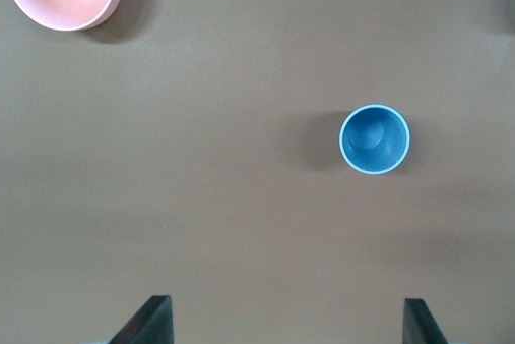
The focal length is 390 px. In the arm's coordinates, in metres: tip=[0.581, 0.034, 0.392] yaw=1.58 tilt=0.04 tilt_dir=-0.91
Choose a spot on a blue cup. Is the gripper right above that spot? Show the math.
Blue cup: pixel (374, 134)
Spot straight below the gripper: (316, 166)
Gap right in the image ≈ 0.079 m
Gap up in the image ≈ 0.044 m
Image right, in the arm's axes = (cos(yaw), sin(yaw)) = (cos(1.58), sin(1.58)) = (-0.009, 1.000)
Image up, in the arm's axes = (-sin(yaw), cos(yaw)) = (-1.000, -0.009)
Move = gap right × image right + gap up × image up = 0.079 × (-0.009, 1.000) + 0.044 × (-1.000, -0.009) = (-0.045, 0.079) m
New position = tip + move = (0.581, 0.034) + (-0.045, 0.079) = (0.536, 0.113) m
Length of the move = √((-0.045)² + 0.079²) = 0.091 m
Lined up (within 0.02 m)? 0.091 ≥ 0.02, so no
